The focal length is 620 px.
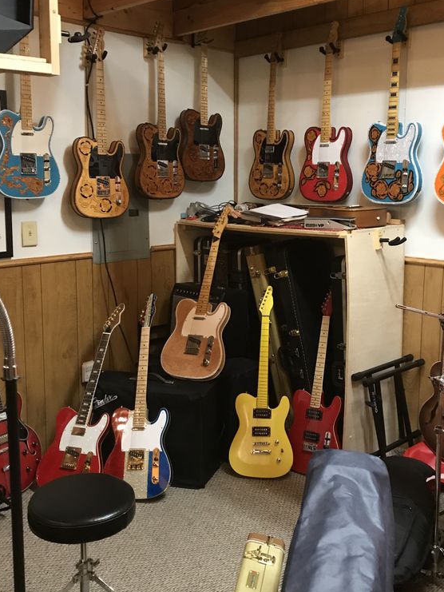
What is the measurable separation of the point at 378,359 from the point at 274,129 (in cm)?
141

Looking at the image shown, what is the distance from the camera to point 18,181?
2.78 metres

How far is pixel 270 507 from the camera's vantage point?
2700mm

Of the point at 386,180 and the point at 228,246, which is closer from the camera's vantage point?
the point at 386,180

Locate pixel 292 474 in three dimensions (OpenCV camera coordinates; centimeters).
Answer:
(33, 84, 298)

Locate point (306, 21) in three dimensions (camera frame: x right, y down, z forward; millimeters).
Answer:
(464, -1507, 3313)

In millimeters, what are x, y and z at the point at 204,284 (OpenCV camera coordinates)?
(-88, -63, 3148)

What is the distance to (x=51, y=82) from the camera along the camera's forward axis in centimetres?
290

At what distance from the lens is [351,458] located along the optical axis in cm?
153

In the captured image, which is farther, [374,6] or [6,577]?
[374,6]

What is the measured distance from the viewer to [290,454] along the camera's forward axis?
2.93 m

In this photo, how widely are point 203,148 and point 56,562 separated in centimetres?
218

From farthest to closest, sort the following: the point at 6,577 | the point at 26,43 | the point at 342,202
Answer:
the point at 342,202, the point at 26,43, the point at 6,577

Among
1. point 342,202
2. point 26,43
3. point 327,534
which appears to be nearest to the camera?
point 327,534

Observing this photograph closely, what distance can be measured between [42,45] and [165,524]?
6.21 feet

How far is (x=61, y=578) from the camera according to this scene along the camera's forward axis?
2.26 metres

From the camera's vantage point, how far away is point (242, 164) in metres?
3.74

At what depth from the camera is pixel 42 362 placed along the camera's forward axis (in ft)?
10.0

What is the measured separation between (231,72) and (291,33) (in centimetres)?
47

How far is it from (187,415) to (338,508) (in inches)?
58.8

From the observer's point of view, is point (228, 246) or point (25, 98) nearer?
point (25, 98)

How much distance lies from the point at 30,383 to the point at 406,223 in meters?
2.00

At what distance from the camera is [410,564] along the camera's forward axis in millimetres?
2027
